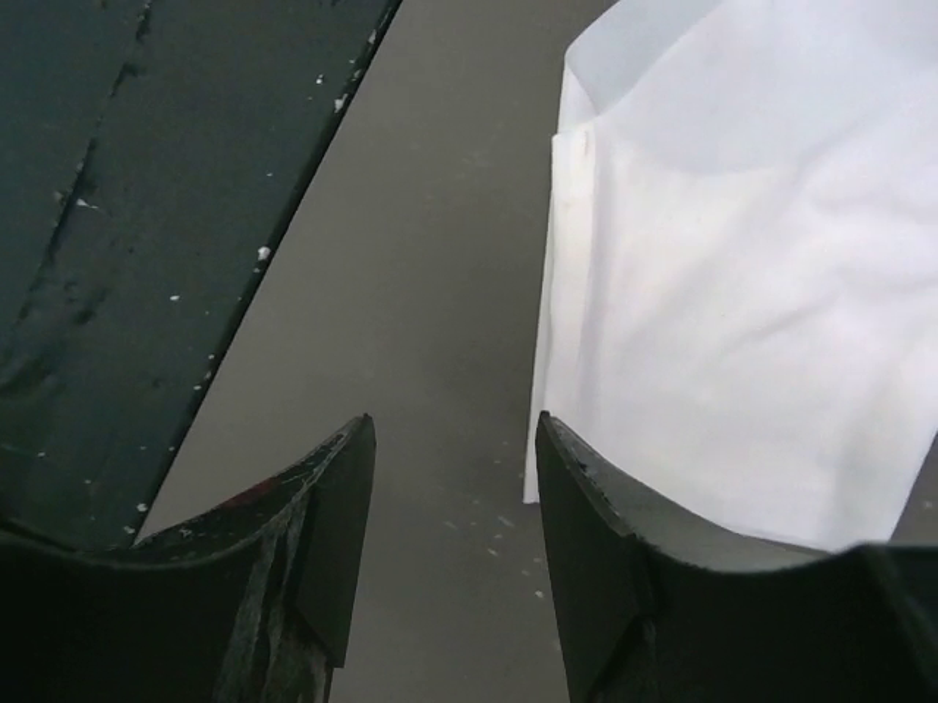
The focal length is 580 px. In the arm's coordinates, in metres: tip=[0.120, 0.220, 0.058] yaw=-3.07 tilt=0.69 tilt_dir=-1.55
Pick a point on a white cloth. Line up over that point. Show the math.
White cloth: at (737, 337)
Going straight down, the gripper lands at: (450, 388)
Gap right in the picture ≈ 0.098 m
Gap up in the picture ≈ 0.019 m
Picture right, in the arm's axes = (cos(yaw), sin(yaw)) = (cos(-3.07), sin(-3.07)) = (-0.997, -0.072)
Picture up, in the arm's axes = (-sin(yaw), cos(yaw)) = (0.072, -0.997)
Move = gap right · picture right + gap up · picture up = 0.098 · (-0.997, -0.072) + 0.019 · (0.072, -0.997) = (-0.096, -0.026) m
New position = tip + move = (0.120, 0.220) + (-0.096, -0.026) = (0.024, 0.194) m
Length of the move = √((-0.096)² + (-0.026)²) = 0.099 m
Lined up before moving (within 0.02 m)? 0.099 ≥ 0.02, so no
